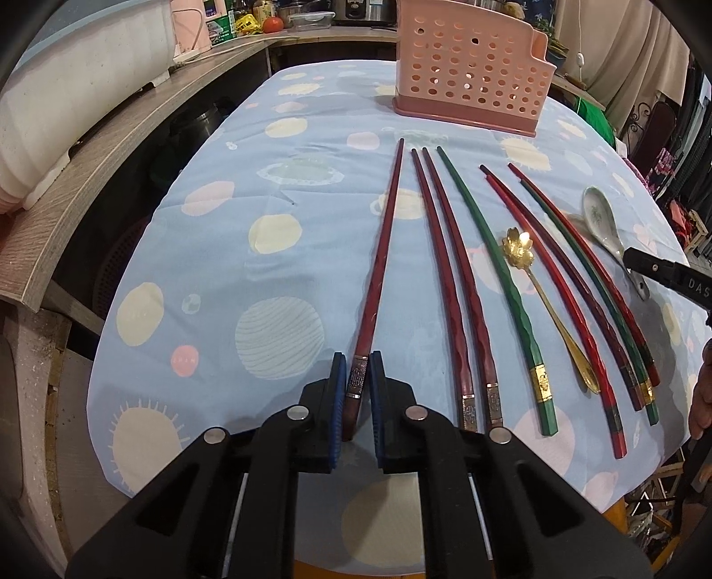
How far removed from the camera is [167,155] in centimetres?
45.5

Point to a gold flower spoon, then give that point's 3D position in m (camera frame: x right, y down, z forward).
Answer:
[519, 245], at (0.106, -0.028, 0.155)

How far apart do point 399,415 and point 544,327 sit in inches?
4.53

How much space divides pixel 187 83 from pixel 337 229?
30.4 cm

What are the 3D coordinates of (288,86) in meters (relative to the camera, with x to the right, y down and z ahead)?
(-0.105, -0.312, 0.327)

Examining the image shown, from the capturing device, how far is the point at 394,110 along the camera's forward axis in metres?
0.26

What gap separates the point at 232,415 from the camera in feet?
0.37

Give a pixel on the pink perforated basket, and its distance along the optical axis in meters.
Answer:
(472, 76), 0.204 meters

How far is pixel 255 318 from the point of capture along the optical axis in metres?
0.14

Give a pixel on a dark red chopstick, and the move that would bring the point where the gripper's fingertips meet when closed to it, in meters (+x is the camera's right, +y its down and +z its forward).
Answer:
(383, 250), offset (0.016, -0.058, 0.029)

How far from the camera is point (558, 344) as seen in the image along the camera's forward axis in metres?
0.13

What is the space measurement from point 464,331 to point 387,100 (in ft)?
0.97

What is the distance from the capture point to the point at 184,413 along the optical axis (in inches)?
4.41

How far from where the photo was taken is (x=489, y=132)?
0.802 ft

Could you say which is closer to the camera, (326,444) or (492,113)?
(326,444)

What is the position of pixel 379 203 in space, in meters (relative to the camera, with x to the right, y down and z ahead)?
(0.015, -0.059, 0.182)

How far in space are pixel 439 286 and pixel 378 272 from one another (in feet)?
0.12

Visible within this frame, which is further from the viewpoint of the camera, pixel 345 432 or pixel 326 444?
pixel 345 432

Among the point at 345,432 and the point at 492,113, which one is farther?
the point at 492,113

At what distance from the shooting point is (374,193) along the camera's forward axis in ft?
0.61

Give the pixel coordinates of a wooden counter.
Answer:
[89, 147]
